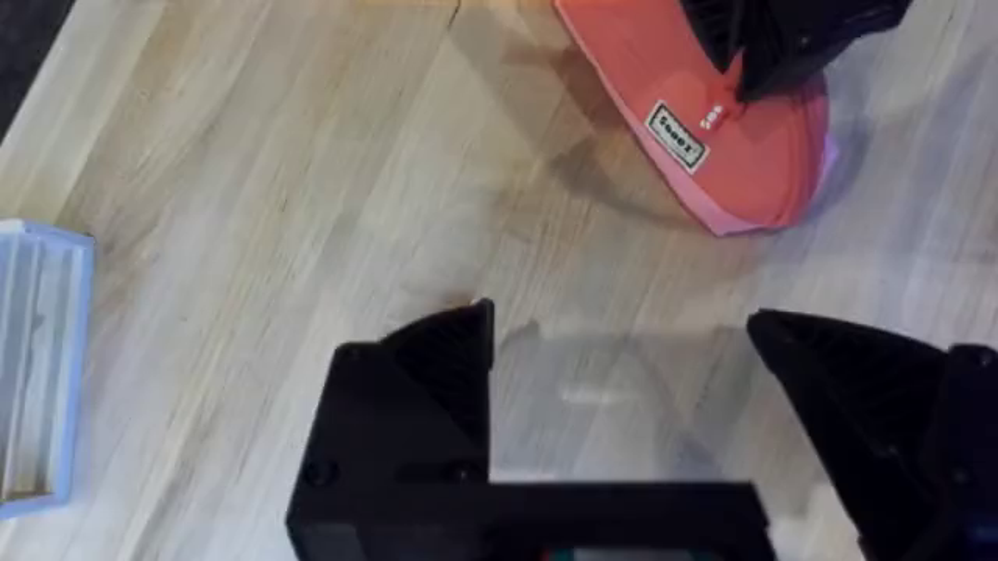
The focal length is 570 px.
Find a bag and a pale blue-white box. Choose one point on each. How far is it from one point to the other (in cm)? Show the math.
Bag: at (733, 142), depth ≈ 25.7 cm
Pale blue-white box: at (31, 374), depth ≈ 37.0 cm
Difference across the image ≈ 42.7 cm
Depth difference = 37.0 - 25.7 = 11.3 cm
Straight-line distance = sqrt(difference across the image^2 + depth difference^2) = sqrt(42.7^2 + 11.3^2) = 44.2 cm
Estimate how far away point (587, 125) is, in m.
0.345
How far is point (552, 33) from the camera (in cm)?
36.2
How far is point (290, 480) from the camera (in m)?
0.341
